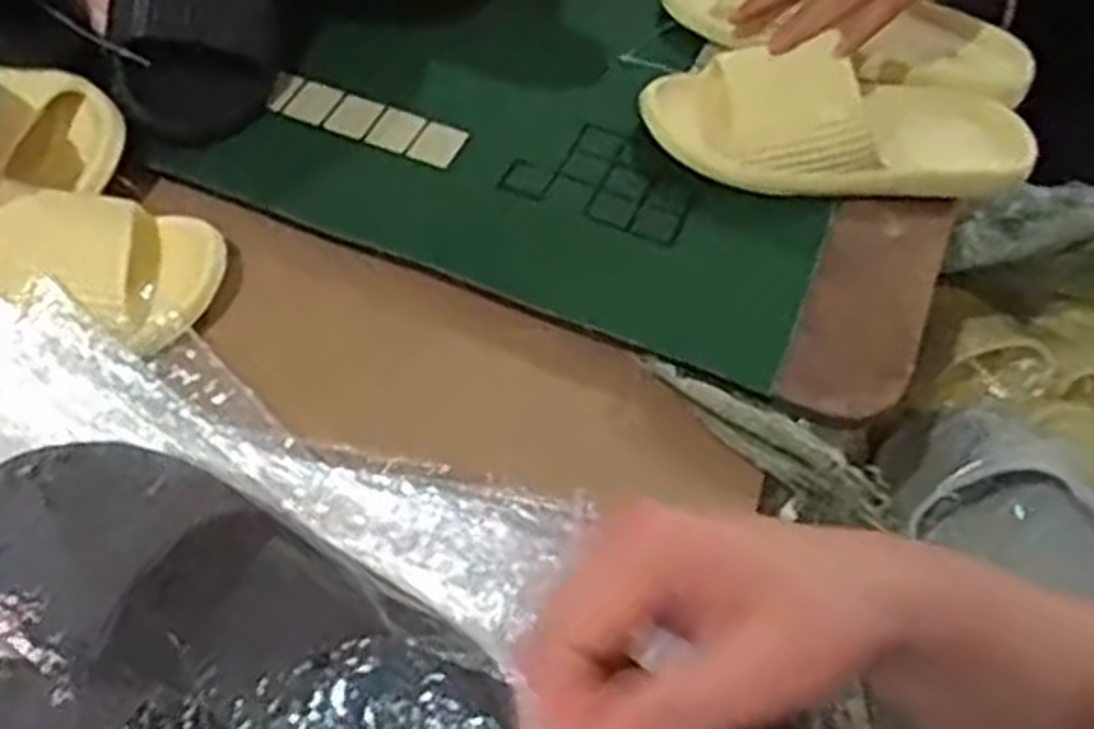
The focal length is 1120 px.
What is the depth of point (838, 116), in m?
0.681
